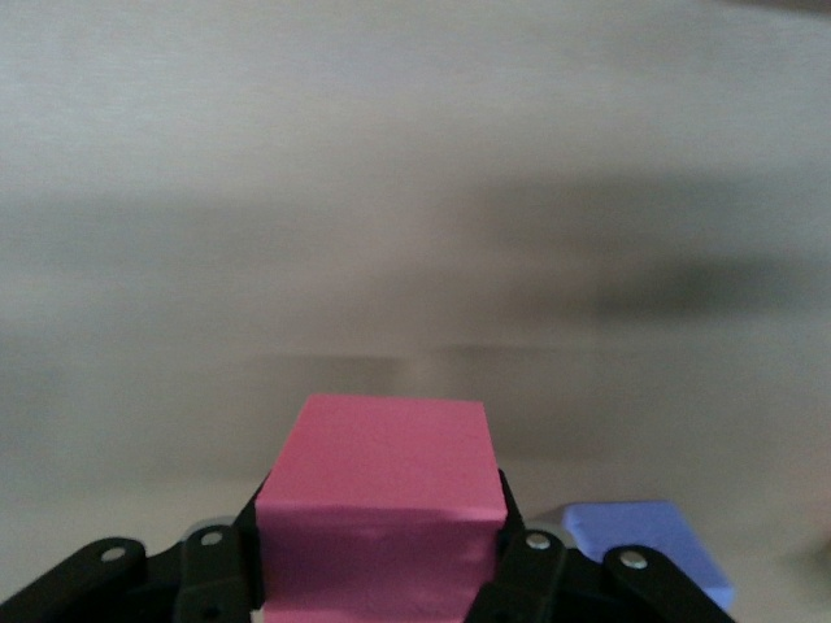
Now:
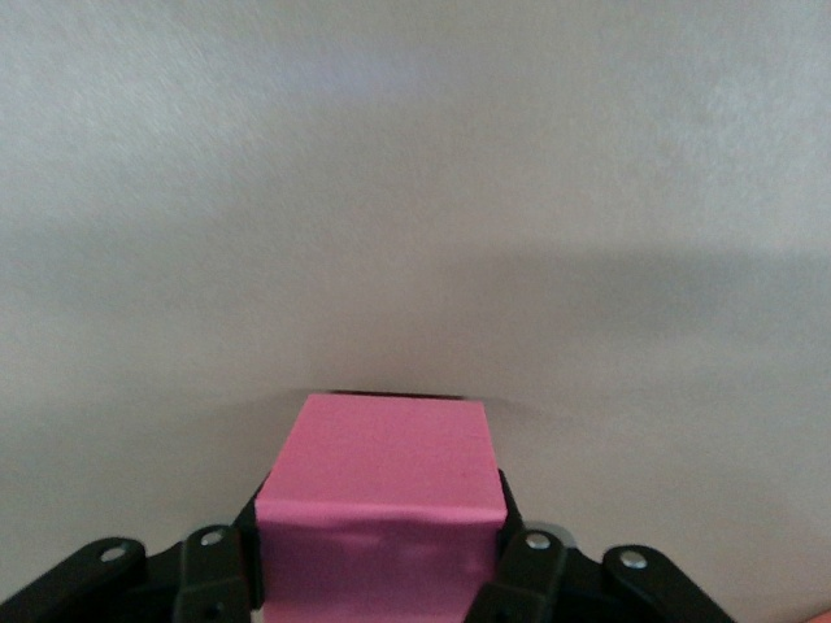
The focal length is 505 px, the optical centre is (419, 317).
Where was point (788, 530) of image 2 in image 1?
out of view
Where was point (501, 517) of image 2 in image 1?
on the gripper
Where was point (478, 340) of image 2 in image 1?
[665, 341]
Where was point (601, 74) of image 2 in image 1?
[758, 154]
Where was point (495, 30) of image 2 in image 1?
[686, 132]
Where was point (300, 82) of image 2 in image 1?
[551, 179]
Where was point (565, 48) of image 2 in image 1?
[734, 140]
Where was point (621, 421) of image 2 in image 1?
[761, 385]
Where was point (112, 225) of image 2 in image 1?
[413, 288]
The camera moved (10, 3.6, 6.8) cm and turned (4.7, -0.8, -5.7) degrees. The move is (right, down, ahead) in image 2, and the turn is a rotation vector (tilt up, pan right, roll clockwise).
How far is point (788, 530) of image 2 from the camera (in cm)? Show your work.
Same point in image 1: out of view, so can't triangulate
Estimated depth ≈ 19.1 cm
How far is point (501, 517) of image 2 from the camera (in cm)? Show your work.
Same point in image 1: it moves with the camera, so can't triangulate
Estimated depth ≈ 12.3 cm
